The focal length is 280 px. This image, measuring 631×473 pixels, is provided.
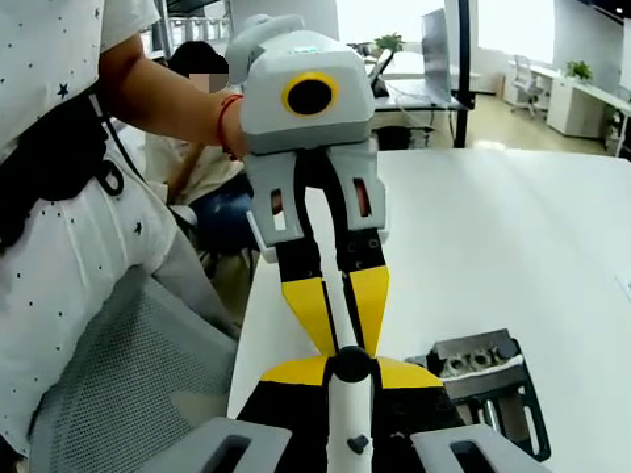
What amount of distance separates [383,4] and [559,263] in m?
4.117

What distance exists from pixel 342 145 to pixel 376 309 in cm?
10.4

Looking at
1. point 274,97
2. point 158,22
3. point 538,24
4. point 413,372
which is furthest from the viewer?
point 538,24

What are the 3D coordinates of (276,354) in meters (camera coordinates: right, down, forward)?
(-0.046, 0.134, 0.297)

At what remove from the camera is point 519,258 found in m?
0.330

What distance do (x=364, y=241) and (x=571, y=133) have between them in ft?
11.825

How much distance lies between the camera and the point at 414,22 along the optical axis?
2.855 m

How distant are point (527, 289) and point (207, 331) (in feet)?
1.335

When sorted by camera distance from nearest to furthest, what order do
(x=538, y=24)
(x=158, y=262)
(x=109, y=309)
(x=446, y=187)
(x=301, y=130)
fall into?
(x=301, y=130) → (x=109, y=309) → (x=158, y=262) → (x=446, y=187) → (x=538, y=24)

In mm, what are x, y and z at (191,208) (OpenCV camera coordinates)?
(-450, -97, 936)

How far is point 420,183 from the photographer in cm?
51.5

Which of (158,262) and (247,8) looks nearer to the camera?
(158,262)

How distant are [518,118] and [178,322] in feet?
12.586

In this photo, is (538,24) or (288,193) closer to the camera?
(288,193)

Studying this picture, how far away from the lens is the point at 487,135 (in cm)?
220.8

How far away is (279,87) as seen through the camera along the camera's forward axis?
125 millimetres

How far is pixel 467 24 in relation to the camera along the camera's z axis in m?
0.541

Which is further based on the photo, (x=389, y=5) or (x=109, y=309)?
(x=389, y=5)

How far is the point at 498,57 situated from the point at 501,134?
1971 millimetres

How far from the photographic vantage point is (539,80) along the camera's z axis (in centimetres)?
226.3

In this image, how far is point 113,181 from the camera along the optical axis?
19.6 cm

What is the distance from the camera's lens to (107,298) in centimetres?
20.6

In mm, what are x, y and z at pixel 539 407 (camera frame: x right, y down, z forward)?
(222, 184, 176)
